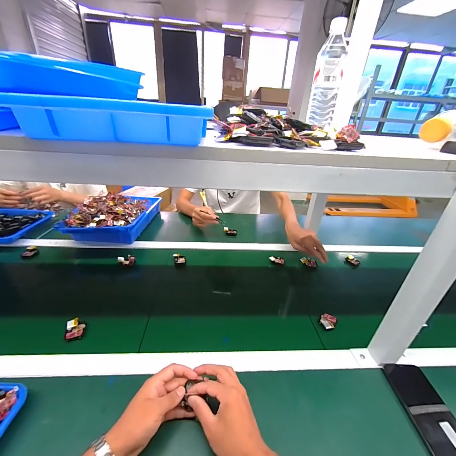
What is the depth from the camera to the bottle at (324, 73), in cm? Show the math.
Edges: (341, 16), (317, 126)
True size across the line of sight ≈ 25.3 cm
Size in pixels = √((341 - 317)² + (126 - 16)²) = 113 px
Focal length ≈ 220 px
Distance from the camera = focal length × true size / size in pixels = 220 × 25.3 / 113 = 49.3 cm
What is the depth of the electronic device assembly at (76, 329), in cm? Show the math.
Edges: (75, 317), (75, 340)
True size across the line of sight ≈ 5.1 cm
Size in pixels = 340 - 317 = 23 px
Distance from the camera = focal length × true size / size in pixels = 220 × 5.1 / 23 = 48.8 cm
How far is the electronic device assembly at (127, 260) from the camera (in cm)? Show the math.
Edges: (117, 259), (135, 261)
True size across the line of sight ≈ 6.1 cm
Size in pixels = √((135 - 117)² + (261 - 259)²) = 18 px
Distance from the camera = focal length × true size / size in pixels = 220 × 6.1 / 18 = 74.6 cm
